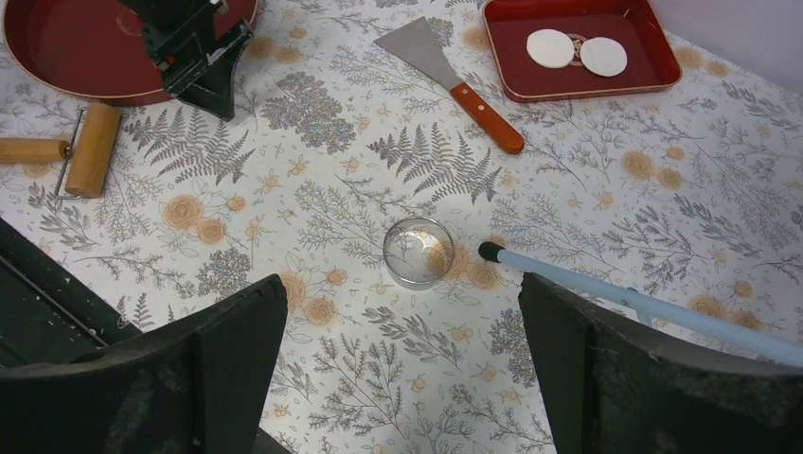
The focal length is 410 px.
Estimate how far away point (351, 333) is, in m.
0.405
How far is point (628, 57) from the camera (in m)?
0.549
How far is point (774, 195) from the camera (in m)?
0.486
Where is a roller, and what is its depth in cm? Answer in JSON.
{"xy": [87, 156], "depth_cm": 42.9}
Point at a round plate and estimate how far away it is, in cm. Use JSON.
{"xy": [74, 40], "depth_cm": 51.5}
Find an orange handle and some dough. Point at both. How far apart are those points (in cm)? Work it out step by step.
Orange handle: pixel (480, 111), depth ~ 48.8 cm
Dough: pixel (550, 47), depth ~ 54.2 cm
Offset across the image ~ 14.5 cm
Depth offset = 54.2 - 48.8 = 5.4 cm
Straight-line distance = sqrt(offset across the image**2 + depth offset**2) = sqrt(14.5**2 + 5.4**2) = 15.5 cm
